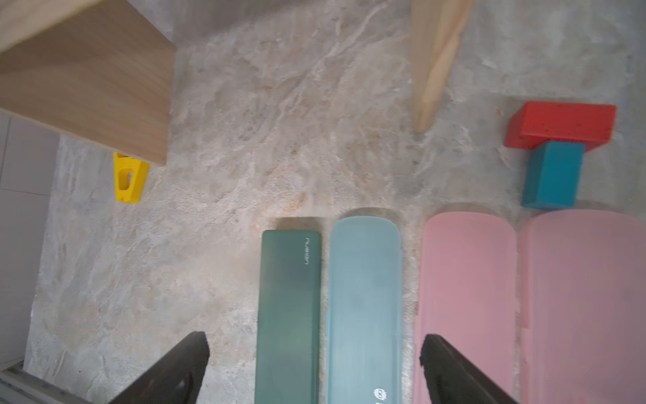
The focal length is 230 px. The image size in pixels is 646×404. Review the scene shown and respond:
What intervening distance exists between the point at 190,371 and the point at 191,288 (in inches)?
11.62

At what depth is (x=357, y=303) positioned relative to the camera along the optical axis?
0.241 metres

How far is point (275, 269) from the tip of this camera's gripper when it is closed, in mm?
178

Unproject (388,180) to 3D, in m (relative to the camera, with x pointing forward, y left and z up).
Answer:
(0.258, -0.084, 0.033)

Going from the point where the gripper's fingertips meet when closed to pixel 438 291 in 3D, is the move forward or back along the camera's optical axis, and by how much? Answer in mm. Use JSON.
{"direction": "forward", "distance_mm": 126}

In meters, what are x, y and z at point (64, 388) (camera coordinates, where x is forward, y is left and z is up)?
(0.408, 0.453, -0.298)

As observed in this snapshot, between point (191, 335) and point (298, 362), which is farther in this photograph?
point (298, 362)

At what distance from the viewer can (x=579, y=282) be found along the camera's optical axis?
0.193 m

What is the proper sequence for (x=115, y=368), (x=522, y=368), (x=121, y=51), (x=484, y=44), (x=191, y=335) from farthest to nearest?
1. (x=115, y=368)
2. (x=121, y=51)
3. (x=484, y=44)
4. (x=522, y=368)
5. (x=191, y=335)

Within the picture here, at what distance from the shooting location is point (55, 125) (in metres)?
0.252

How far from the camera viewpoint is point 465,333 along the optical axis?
21.8 cm

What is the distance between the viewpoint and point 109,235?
0.404 m

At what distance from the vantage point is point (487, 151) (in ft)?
0.748

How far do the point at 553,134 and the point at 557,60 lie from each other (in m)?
0.085

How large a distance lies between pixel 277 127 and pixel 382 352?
28.0 centimetres

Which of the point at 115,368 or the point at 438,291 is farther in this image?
the point at 115,368

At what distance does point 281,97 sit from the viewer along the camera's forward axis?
1.026ft

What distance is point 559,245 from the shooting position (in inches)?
7.84

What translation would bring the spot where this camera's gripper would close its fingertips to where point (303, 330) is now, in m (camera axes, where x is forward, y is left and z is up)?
(0.156, 0.012, -0.072)

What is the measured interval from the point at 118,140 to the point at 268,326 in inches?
12.17

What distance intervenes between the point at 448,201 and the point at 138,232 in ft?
1.513

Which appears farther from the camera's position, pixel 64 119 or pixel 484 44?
pixel 64 119

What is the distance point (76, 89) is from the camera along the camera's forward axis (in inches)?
10.53

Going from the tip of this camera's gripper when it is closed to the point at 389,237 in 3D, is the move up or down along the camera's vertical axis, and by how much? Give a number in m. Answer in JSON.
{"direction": "up", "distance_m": 0.025}

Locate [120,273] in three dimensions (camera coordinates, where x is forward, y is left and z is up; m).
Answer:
(0.385, 0.329, -0.098)

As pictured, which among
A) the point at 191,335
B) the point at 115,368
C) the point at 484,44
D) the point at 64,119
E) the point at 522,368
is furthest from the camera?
the point at 115,368

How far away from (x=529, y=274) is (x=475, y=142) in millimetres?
125
